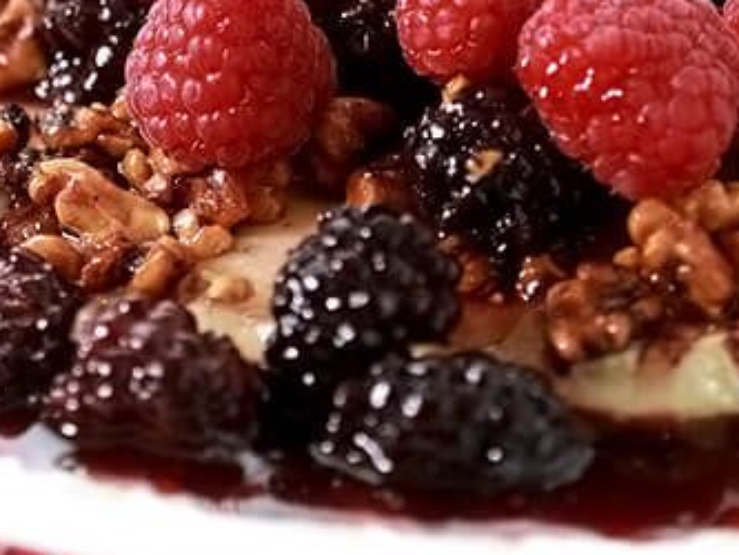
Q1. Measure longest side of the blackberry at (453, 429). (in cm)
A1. 2.5 cm

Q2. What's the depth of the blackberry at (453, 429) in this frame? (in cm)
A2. 50.9 cm

